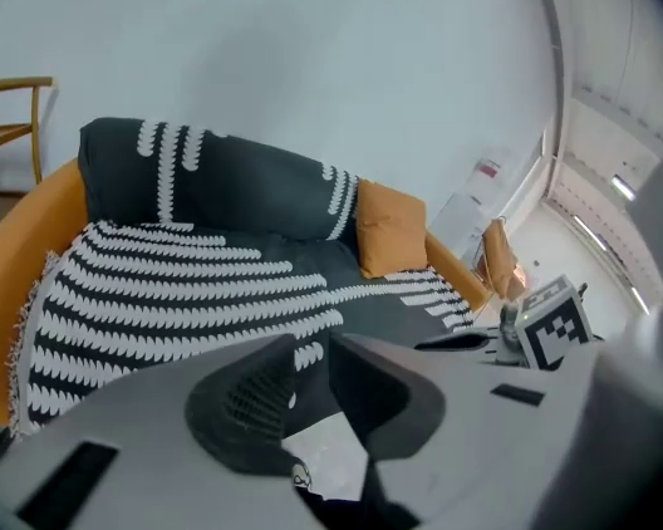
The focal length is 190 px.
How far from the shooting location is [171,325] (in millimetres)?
278

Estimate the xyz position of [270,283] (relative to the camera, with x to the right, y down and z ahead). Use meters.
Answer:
(-0.156, 0.049, 0.473)

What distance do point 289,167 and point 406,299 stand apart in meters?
0.647

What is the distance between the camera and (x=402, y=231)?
31.88 inches

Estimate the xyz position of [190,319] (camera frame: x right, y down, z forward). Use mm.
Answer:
(-271, 114, 307)

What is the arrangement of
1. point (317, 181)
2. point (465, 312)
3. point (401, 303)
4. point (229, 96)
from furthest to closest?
point (465, 312)
point (401, 303)
point (317, 181)
point (229, 96)

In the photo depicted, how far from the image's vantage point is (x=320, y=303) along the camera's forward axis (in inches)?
20.33

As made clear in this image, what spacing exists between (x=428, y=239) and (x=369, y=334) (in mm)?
799

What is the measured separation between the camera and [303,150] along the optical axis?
1.967 feet

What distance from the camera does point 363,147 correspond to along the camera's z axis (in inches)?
27.64

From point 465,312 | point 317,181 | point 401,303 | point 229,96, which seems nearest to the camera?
point 229,96

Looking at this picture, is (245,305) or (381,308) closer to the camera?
(245,305)

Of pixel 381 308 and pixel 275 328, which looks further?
pixel 381 308

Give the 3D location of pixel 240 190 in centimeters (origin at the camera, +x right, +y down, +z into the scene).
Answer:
(-27.2, -22.4, 50.1)

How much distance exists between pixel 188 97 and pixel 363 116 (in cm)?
59.8

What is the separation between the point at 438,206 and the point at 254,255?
1.321m

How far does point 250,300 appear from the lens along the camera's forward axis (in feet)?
1.342

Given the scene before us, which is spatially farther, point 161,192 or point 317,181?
point 317,181

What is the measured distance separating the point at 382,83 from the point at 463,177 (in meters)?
1.050

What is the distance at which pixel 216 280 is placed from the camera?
397 millimetres

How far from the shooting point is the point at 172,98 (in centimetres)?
28.3

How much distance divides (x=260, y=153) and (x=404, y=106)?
0.651m

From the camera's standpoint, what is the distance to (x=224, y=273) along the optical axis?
0.421 meters
